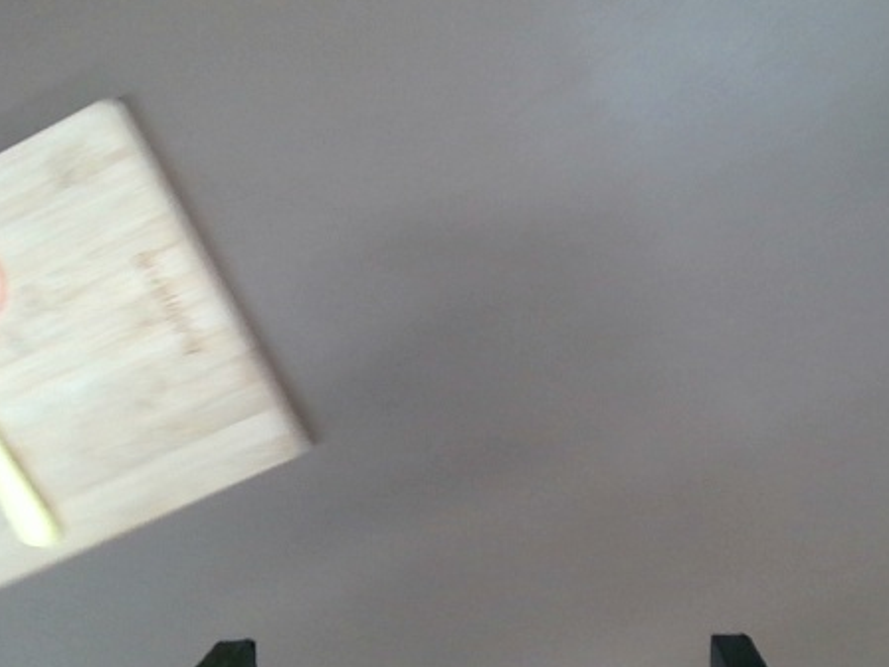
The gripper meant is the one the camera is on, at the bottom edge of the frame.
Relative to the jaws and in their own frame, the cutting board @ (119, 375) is 9.9in left, 0.7in up and 13.0in forward.
